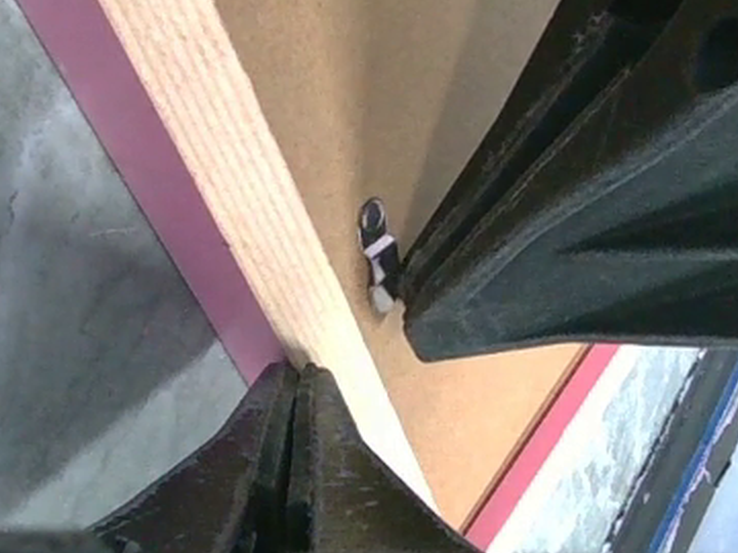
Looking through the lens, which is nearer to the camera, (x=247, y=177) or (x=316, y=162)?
(x=247, y=177)

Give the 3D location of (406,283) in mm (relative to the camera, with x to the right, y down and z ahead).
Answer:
(7, 1, 168)

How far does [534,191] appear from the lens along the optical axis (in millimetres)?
136

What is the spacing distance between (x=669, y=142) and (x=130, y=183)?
7.7cm

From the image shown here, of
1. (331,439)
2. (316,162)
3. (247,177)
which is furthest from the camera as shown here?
(316,162)

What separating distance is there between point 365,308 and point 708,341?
0.203 ft

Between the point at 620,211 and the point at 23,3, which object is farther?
the point at 620,211

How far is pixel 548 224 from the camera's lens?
13.5 centimetres

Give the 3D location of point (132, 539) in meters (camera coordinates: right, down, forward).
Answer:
(-0.021, 0.023, 0.077)

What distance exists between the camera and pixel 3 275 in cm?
12.2

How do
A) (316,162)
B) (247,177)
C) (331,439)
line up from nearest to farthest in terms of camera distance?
(331,439) < (247,177) < (316,162)

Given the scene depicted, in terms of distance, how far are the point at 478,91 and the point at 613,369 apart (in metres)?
0.132

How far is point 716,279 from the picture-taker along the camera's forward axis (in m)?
0.151

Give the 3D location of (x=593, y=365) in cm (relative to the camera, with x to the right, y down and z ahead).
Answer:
(6.7, 2.6, 26.6)

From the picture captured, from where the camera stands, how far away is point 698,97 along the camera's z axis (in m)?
0.110

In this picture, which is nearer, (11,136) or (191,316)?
(11,136)

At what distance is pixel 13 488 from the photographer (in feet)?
0.436

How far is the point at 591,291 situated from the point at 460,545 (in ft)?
0.273

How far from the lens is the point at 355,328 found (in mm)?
156

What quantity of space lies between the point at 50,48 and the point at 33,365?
4.6cm

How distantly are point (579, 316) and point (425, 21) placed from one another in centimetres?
6.1

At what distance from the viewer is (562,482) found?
313 millimetres

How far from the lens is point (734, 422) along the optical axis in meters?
0.462
